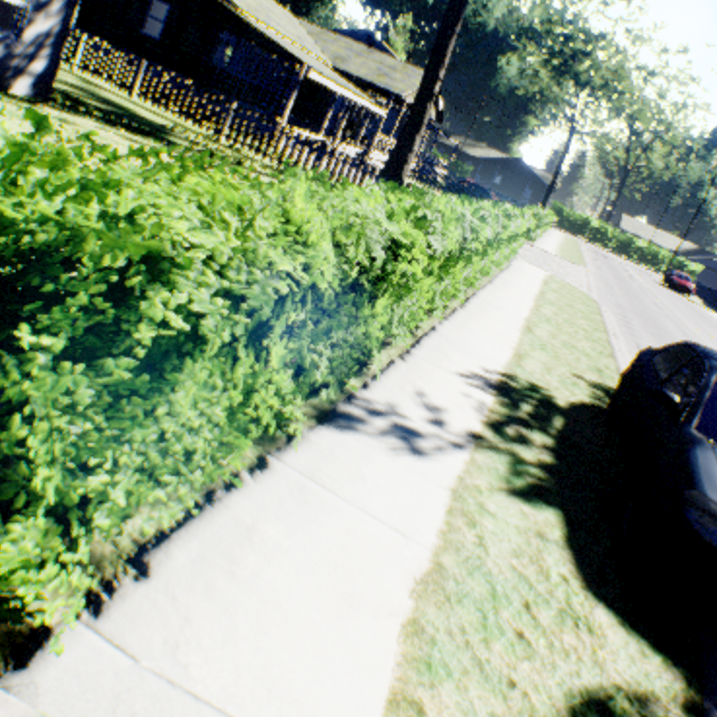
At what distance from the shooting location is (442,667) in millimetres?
3328

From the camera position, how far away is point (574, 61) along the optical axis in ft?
168

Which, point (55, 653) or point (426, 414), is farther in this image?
point (426, 414)

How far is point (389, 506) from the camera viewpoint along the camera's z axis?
442cm

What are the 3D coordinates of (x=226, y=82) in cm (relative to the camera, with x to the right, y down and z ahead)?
(-553, -1171, 2527)

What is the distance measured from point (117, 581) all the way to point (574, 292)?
61.9ft

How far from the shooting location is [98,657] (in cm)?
273

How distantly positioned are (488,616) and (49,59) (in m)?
14.3

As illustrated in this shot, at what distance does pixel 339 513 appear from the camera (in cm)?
412

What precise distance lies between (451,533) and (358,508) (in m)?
0.69

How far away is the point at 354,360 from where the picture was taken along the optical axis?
5.78 m

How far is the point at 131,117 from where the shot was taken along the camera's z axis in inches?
645

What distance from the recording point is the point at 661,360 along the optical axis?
7.23m

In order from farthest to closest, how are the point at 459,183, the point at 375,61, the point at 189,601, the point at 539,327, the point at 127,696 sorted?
the point at 459,183 > the point at 375,61 > the point at 539,327 > the point at 189,601 > the point at 127,696

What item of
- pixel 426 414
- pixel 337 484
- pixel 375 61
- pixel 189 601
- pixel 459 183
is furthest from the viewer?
pixel 459 183

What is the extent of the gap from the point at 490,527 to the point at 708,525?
1569 millimetres

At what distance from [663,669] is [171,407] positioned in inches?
131

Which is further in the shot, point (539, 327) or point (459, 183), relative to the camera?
point (459, 183)

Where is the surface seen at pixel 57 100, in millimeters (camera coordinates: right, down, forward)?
(-6818, -5958, 14055)

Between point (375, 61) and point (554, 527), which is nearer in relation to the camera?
point (554, 527)

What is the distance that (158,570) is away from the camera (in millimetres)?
3207

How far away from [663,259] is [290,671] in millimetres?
83362

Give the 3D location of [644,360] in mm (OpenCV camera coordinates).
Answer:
(3630, -4, 7669)
